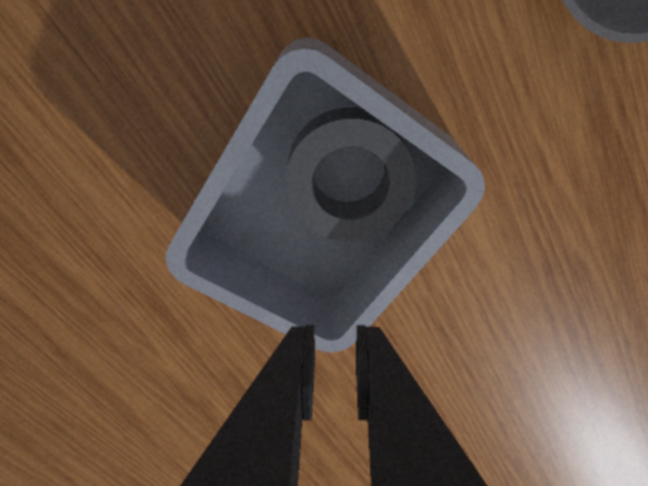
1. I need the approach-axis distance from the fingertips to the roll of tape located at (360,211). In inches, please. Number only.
3.5
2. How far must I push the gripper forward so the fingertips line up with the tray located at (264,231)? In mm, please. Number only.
99
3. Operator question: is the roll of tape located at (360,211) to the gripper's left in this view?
nope
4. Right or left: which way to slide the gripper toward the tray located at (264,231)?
left
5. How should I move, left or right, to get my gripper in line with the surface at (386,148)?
right
